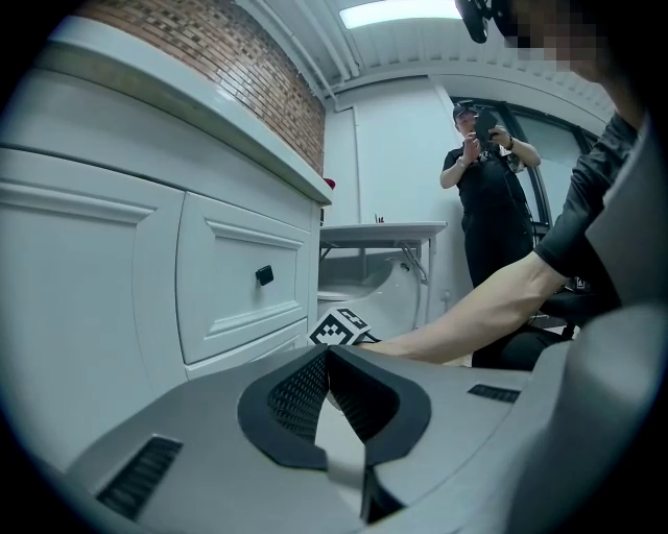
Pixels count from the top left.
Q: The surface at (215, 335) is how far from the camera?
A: 17.9 cm
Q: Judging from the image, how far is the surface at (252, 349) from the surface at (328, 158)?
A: 163.9 cm
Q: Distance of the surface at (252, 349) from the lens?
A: 23.4 cm
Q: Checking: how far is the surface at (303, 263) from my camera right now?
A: 37.4 cm
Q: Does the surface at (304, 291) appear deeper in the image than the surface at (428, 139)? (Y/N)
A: N
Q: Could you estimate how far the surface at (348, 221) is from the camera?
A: 128.9 cm
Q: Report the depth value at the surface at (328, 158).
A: 136.3 cm
